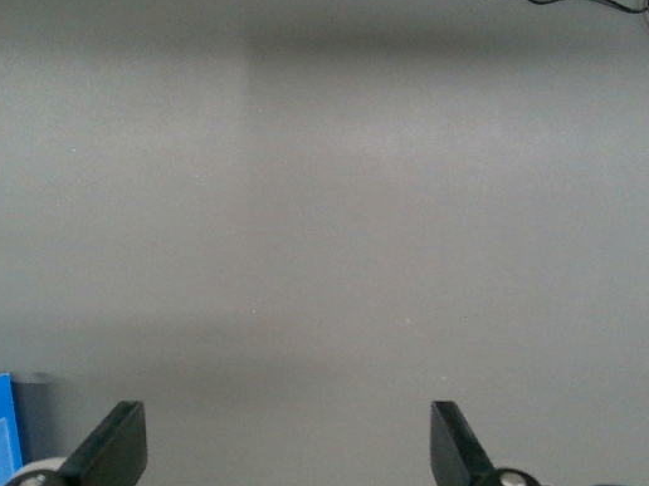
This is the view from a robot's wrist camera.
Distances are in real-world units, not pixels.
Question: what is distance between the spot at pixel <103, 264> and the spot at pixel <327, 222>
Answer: 28.5 cm.

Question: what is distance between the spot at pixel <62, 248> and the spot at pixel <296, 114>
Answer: 33.6 cm.

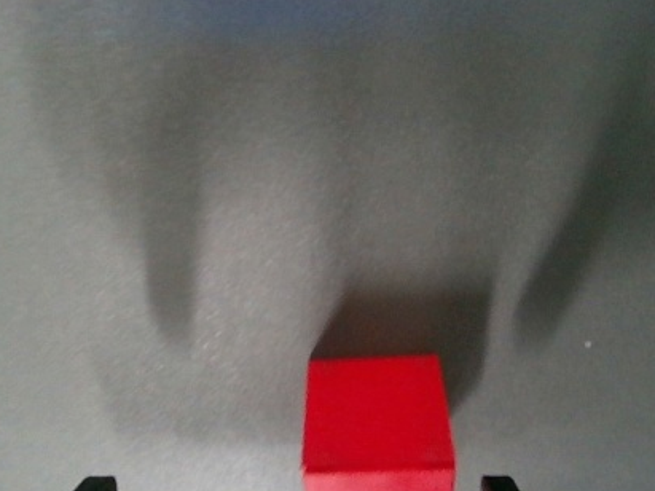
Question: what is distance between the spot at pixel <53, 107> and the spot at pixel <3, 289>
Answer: 5.5 cm.

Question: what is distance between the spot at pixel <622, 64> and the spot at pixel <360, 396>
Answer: 9.4 cm.

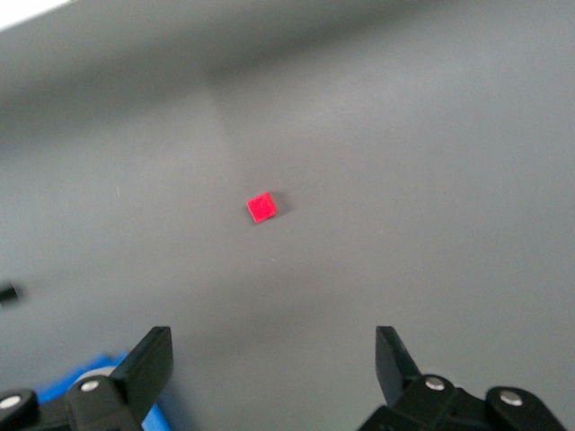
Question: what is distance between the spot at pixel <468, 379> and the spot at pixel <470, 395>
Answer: 64.4 cm.

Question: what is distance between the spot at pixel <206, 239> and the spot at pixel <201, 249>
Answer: 2.0 cm.

